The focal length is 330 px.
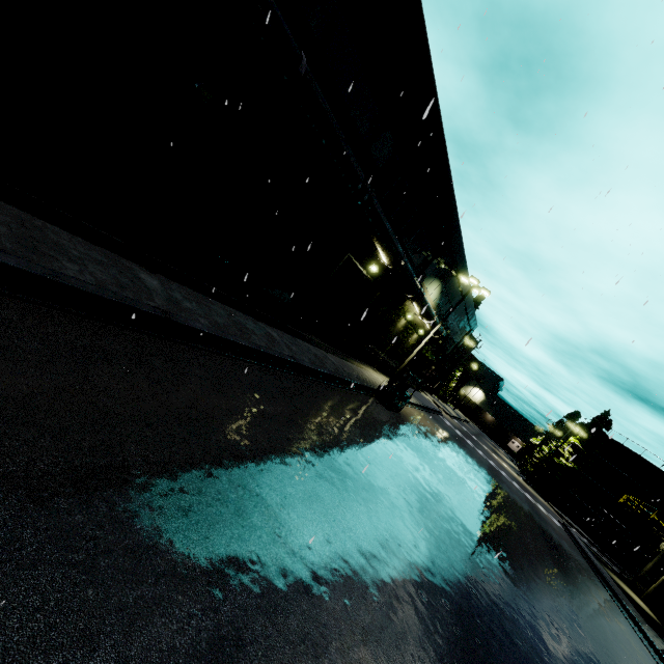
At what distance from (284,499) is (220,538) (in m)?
1.48

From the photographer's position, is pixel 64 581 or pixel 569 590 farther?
pixel 569 590

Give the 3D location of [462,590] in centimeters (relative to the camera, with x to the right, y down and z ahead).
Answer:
(257, 512, 656)

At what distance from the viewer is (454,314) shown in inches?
1300

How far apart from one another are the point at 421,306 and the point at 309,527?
1890 centimetres

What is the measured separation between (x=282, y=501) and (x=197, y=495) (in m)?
1.45

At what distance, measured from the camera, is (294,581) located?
3838mm

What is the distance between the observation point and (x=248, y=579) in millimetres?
3445

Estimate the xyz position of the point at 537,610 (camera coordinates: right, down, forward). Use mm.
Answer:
(5336, 7217, 8602)

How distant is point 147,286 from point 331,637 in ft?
23.0

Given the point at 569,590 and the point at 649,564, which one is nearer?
the point at 569,590

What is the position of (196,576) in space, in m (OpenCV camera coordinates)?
(-1.26, 2.28, 3.09)

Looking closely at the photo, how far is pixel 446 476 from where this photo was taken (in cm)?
1409

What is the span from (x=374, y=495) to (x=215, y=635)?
5059 millimetres

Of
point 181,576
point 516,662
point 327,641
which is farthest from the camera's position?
point 516,662

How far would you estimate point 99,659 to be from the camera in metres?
2.19

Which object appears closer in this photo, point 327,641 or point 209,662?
point 209,662

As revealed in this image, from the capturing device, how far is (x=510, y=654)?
5883mm

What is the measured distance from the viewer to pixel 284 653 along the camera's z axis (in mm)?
3080

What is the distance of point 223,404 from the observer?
6027mm

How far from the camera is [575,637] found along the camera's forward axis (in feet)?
29.2

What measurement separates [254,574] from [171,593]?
0.98m

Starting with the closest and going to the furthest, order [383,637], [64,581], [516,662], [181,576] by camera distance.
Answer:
[64,581], [181,576], [383,637], [516,662]
